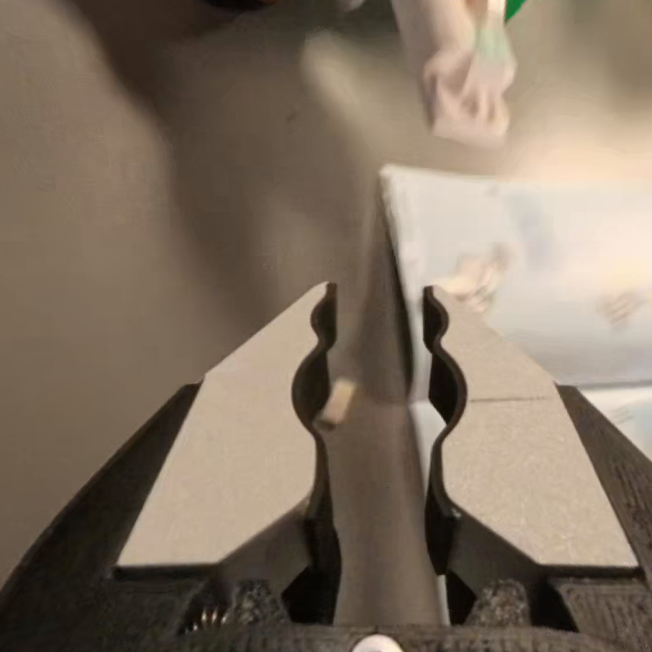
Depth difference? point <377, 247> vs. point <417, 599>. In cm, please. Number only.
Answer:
4.9
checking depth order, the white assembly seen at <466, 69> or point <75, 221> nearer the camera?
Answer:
white assembly seen at <466, 69>
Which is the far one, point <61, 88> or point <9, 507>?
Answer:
point <61, 88>
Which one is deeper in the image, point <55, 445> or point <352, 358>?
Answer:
point <352, 358>
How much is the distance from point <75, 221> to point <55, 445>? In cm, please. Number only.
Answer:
8.7
